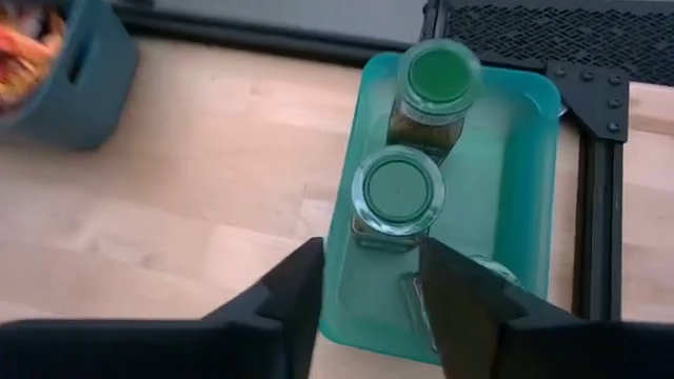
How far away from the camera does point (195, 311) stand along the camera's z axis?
0.851 ft

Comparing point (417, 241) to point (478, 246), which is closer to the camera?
point (417, 241)

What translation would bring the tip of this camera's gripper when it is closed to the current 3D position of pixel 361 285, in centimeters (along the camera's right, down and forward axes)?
(0.7, 5.2, 14.6)

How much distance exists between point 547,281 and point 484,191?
0.089 m

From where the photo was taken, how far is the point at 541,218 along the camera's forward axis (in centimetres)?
20.4

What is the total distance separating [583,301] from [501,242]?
0.064 meters

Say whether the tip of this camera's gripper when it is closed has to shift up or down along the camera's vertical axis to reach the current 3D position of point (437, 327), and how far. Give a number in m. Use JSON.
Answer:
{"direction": "down", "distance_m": 0.017}

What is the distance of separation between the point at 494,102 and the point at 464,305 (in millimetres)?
226

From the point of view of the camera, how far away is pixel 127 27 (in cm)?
32.5

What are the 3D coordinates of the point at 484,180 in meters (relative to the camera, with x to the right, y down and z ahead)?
(0.116, -0.009, 0.270)

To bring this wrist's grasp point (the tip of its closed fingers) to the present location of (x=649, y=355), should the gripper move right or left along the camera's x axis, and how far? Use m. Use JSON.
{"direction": "right", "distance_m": 0.022}

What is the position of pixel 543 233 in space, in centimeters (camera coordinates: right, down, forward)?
(12.2, 2.5, 20.1)

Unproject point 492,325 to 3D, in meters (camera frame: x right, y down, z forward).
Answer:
(0.029, 0.025, 0.064)

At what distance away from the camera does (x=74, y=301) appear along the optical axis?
266mm

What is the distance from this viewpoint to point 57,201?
289 millimetres

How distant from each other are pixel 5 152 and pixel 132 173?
12.4 cm

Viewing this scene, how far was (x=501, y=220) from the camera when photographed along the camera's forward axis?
25.8cm

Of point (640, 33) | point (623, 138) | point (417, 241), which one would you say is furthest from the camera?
point (640, 33)

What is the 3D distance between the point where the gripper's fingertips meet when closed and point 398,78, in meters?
0.107

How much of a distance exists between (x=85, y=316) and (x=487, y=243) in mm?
316

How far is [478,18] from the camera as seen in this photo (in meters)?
0.643

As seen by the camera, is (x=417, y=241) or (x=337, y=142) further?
(x=337, y=142)

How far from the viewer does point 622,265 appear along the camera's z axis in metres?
0.249

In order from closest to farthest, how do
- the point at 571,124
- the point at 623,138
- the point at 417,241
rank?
the point at 417,241, the point at 623,138, the point at 571,124

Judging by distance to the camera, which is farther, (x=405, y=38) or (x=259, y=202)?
(x=405, y=38)

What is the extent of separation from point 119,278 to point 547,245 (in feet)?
1.010

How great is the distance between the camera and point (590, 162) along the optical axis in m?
0.254
